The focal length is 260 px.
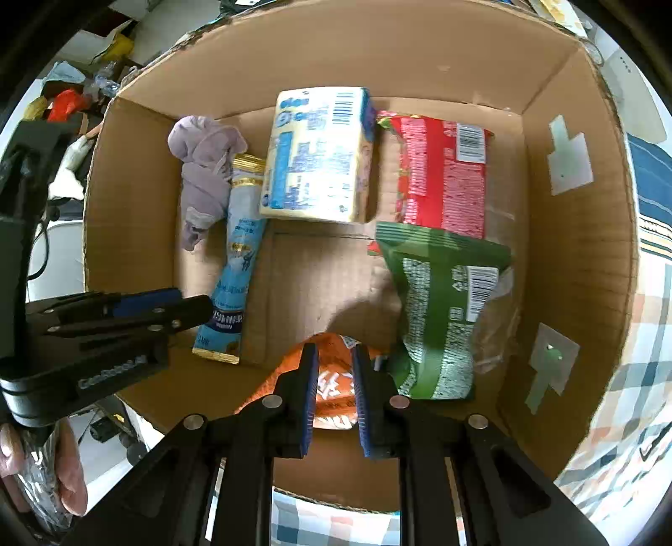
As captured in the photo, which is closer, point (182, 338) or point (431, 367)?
point (431, 367)

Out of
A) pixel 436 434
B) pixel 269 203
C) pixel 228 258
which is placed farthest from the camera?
pixel 228 258

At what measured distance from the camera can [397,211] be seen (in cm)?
16.7

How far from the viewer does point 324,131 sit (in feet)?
0.449

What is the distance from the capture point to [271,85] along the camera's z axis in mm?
154

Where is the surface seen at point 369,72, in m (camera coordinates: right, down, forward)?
(0.024, -0.147, 0.134)

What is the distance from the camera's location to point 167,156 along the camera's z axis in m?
0.196

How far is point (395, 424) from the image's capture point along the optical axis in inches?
2.74

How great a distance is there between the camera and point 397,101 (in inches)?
6.34

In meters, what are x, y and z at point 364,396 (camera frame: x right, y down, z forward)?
(0.010, 0.037, 0.080)

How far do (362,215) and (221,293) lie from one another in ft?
0.393

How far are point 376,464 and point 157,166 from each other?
299 millimetres

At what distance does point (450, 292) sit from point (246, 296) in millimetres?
152

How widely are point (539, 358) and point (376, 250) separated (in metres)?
0.131

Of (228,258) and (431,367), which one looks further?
(228,258)

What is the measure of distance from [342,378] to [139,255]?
212 millimetres

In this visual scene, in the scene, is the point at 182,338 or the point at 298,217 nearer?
the point at 298,217

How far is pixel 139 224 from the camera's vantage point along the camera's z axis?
7.29 inches

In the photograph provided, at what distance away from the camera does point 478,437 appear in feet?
0.180

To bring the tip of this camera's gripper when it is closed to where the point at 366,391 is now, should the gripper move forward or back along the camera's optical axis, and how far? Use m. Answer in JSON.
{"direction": "back", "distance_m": 0.047}

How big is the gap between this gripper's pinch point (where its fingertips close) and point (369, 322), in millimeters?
65

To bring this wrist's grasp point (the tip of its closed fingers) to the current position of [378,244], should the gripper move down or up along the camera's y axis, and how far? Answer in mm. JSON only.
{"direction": "up", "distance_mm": 59}

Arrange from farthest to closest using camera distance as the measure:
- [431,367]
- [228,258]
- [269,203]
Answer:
[228,258], [269,203], [431,367]

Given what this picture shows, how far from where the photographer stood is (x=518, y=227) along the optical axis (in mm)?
151

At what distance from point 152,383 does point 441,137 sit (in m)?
0.277

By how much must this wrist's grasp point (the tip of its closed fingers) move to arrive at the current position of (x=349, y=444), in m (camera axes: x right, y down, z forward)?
(0.008, 0.061, 0.007)

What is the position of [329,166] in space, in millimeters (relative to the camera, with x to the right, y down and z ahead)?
(-3, -68, 140)
